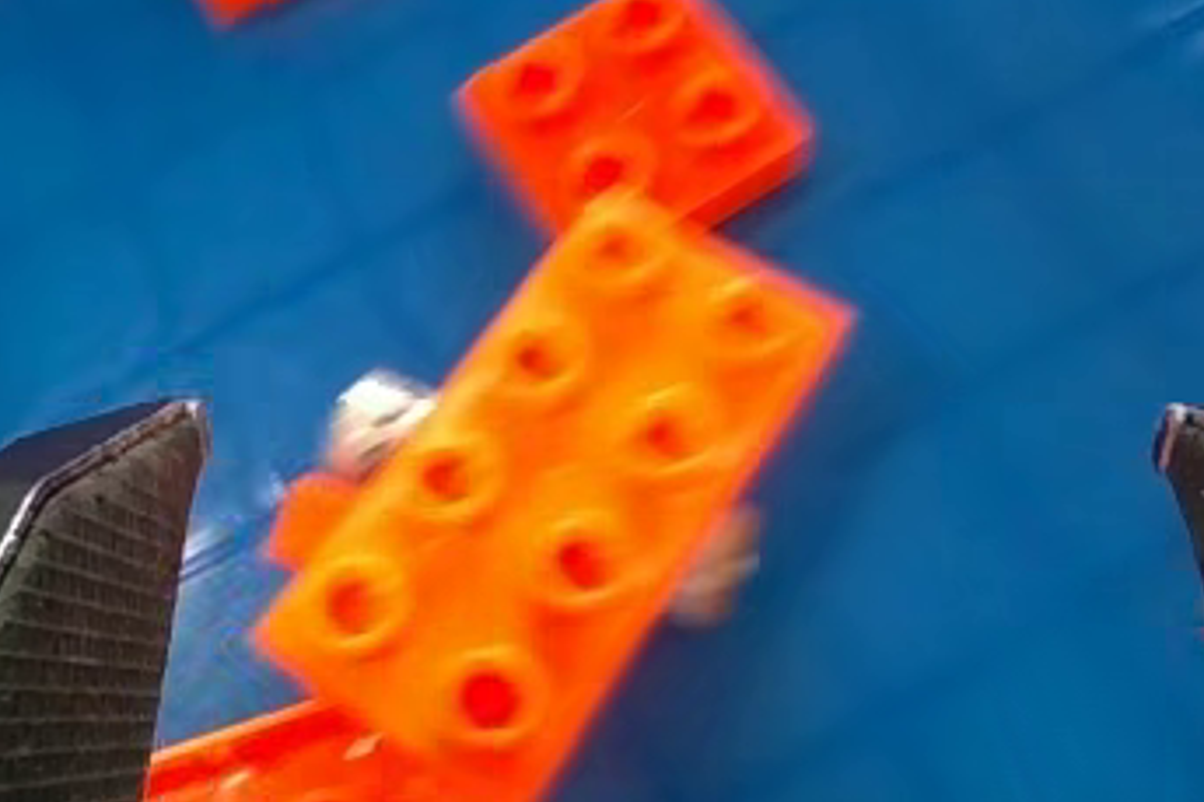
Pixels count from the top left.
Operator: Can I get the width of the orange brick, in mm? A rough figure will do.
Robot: Looks like 31 mm.
